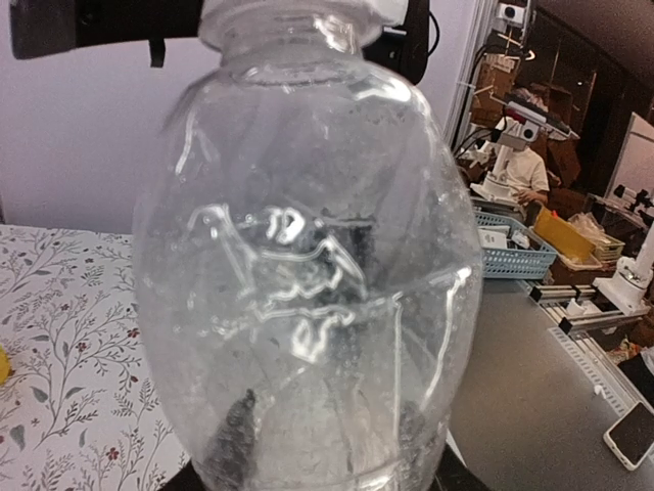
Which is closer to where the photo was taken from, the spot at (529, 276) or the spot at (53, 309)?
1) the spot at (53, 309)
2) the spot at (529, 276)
1
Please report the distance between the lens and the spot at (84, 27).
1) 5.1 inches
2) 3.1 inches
2
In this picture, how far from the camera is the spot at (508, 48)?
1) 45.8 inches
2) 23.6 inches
2
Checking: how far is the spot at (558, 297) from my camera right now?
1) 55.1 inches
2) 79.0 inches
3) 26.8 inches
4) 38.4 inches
3
